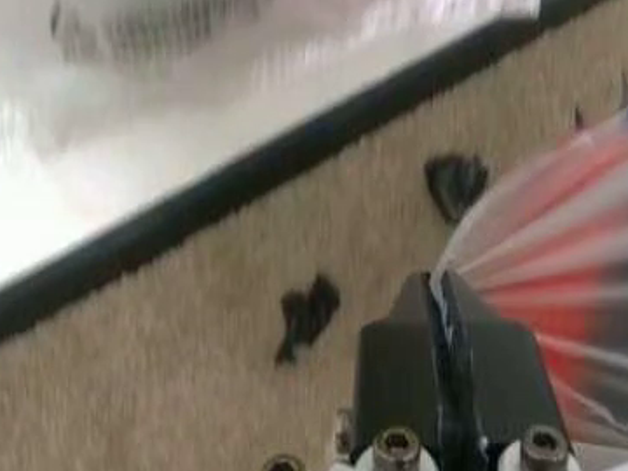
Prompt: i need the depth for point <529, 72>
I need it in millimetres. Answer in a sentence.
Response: The depth of point <529, 72> is 568 mm.

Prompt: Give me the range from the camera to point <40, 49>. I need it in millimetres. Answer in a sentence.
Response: The depth of point <40, 49> is 260 mm.

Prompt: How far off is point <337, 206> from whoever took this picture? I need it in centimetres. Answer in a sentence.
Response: In camera coordinates, point <337, 206> has a depth of 51.7 cm.

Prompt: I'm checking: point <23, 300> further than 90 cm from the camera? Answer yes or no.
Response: No.

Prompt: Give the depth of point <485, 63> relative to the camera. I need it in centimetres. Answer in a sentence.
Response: Point <485, 63> is at a depth of 56.0 cm.

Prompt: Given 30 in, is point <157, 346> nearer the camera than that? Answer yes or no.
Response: Yes.

